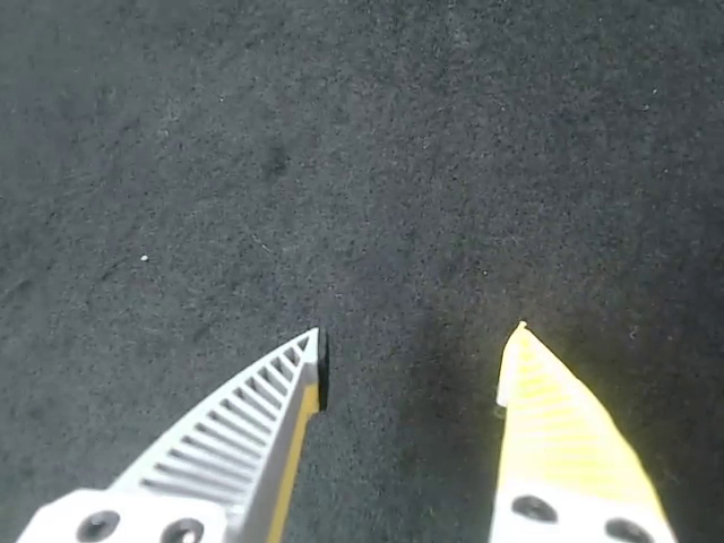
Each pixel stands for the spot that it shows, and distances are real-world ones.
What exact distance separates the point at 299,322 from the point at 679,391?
112mm

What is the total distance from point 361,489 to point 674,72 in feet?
0.54

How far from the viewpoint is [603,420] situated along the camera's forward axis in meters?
0.09

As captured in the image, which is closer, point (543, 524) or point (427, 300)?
point (543, 524)

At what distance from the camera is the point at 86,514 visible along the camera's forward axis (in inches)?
2.82

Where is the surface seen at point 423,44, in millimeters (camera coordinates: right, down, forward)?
(26, -78, 181)

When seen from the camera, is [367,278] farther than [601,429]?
Yes

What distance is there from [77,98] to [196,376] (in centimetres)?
11.6

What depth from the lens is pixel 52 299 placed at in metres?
0.18

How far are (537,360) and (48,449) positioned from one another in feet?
0.50

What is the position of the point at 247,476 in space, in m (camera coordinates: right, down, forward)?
(-0.016, 0.034, 0.083)

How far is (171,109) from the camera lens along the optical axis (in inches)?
7.44

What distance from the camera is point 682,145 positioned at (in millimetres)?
161

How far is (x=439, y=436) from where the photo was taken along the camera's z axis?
15.1 cm

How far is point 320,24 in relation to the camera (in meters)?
0.19

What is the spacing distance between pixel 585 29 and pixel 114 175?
17.1cm

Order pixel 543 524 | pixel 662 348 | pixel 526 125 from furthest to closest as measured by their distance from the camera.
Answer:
1. pixel 526 125
2. pixel 662 348
3. pixel 543 524

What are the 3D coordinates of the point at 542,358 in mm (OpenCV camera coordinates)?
(42, 20, 112)

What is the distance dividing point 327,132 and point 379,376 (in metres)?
0.08

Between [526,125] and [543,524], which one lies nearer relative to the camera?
[543,524]

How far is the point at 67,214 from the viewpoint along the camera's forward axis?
18.5 cm

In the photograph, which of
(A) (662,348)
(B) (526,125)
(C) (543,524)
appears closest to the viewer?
(C) (543,524)

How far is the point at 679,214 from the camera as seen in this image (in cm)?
15.7
